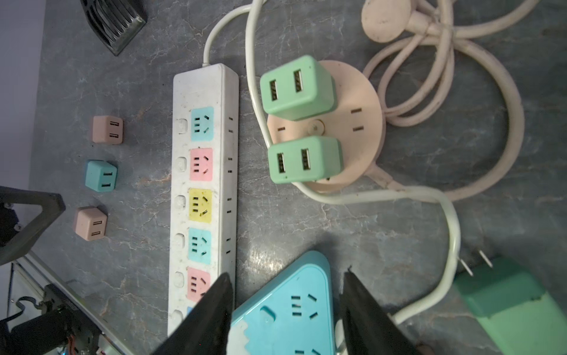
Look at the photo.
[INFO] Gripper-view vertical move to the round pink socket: up
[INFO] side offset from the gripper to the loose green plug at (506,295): 14.2 cm to the right
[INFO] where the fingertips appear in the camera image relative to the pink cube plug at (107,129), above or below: below
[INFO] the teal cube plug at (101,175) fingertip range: 37.1 cm
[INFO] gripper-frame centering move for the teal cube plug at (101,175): 29.5 cm to the left / 5.6 cm down
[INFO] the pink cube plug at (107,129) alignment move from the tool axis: 27.9 cm to the left / 0.8 cm up
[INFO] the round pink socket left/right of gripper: right
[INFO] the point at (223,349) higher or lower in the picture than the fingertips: lower
